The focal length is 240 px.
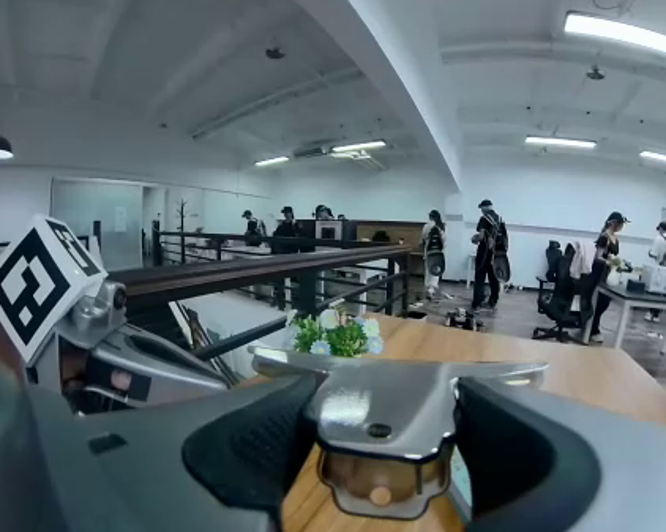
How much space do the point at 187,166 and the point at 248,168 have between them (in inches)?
62.07

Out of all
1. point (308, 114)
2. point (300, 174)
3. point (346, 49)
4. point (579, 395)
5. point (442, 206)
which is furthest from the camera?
point (300, 174)

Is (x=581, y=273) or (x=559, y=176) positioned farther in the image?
(x=559, y=176)

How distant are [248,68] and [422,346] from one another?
13.399 ft

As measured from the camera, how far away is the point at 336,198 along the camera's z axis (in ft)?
18.937

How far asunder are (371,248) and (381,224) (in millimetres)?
4372

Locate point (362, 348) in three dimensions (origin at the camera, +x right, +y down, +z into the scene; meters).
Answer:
(0.053, 0.159, 0.443)

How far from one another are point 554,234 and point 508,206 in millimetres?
1188

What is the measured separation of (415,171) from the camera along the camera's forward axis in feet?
16.830

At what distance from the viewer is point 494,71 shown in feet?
7.192

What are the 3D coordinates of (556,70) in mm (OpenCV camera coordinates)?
(2723, -2635, 1655)

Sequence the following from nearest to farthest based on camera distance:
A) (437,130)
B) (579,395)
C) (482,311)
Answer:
(579,395)
(437,130)
(482,311)

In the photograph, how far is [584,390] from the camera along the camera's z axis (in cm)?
31.9

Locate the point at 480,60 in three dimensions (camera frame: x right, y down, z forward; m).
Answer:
(1.685, -2.611, 2.011)

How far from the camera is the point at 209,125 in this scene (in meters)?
4.515

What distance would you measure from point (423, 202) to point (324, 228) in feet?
10.727

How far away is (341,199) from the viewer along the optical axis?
5750 mm

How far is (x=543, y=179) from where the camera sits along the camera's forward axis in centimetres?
360.7

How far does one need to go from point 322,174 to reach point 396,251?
473.6 cm

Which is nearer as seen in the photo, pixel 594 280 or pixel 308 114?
pixel 594 280

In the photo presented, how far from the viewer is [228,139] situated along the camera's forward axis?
526.5cm

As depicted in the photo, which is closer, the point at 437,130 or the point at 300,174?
the point at 437,130

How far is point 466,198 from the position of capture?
4.671m
